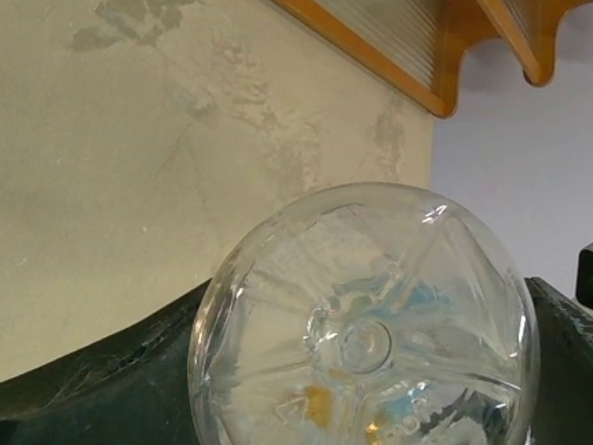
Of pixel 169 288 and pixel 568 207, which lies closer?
pixel 169 288

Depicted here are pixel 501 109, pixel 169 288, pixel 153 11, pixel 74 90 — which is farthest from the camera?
pixel 501 109

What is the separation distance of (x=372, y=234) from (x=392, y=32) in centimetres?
61.1

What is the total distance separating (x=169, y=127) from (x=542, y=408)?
1.188ft

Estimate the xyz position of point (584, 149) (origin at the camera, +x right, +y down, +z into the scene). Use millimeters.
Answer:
(389, -98, 746)

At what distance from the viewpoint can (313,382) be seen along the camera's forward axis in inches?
4.35

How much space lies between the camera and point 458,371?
10.7 cm

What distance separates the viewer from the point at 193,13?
1.455 feet

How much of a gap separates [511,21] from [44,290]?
1.620 feet

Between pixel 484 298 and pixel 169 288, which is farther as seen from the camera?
pixel 169 288

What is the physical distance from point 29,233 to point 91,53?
112 millimetres

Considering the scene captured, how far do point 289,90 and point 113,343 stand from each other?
0.464 m

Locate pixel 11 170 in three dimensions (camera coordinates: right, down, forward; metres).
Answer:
(-0.148, -0.029, 0.346)

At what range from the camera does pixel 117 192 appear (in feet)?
1.318

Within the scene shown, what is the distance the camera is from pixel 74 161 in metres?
0.376

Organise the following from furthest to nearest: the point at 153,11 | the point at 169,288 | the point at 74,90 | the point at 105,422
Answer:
the point at 169,288 > the point at 153,11 > the point at 74,90 > the point at 105,422

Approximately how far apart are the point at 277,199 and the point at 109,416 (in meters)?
0.455

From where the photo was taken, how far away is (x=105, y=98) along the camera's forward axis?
38.9cm

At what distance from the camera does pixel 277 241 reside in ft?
0.389

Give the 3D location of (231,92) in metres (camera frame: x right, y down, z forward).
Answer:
(-0.049, -0.103, 0.482)

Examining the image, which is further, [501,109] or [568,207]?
[501,109]

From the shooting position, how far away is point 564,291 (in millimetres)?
754

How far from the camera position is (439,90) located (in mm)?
813
